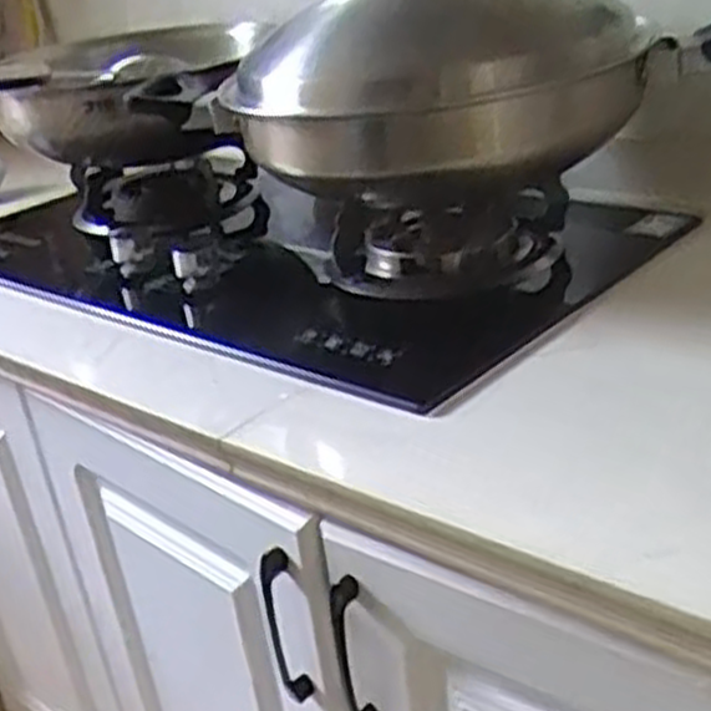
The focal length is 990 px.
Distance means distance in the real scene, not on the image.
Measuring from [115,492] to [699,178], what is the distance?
60.9cm

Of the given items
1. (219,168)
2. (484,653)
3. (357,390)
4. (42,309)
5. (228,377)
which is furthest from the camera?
(219,168)

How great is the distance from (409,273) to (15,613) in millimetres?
638

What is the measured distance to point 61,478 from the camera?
0.875 metres

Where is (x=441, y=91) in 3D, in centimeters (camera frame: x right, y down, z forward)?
(6.4, -19.7, 74.3)

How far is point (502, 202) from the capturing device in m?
0.840

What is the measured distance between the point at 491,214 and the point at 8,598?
0.703m

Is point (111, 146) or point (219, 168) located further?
point (219, 168)

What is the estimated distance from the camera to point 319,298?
119.4 centimetres

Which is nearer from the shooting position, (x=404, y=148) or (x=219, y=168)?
(x=404, y=148)

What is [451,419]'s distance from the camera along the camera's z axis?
62.0cm

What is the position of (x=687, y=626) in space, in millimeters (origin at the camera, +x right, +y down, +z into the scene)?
(149, 121, 436)

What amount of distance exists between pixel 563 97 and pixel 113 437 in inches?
16.82

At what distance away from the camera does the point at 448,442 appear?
63.7 centimetres

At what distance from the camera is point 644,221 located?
88.0 cm

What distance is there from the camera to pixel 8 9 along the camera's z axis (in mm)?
1458

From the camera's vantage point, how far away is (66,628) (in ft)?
3.437

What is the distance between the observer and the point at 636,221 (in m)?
0.887

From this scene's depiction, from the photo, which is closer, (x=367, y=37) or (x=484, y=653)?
(x=484, y=653)

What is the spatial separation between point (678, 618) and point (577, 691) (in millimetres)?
111

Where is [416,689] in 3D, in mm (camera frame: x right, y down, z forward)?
(39, 210, 618)

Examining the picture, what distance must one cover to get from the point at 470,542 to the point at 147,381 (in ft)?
1.401

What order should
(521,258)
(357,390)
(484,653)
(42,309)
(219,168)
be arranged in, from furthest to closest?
(219,168) > (42,309) > (521,258) > (357,390) > (484,653)
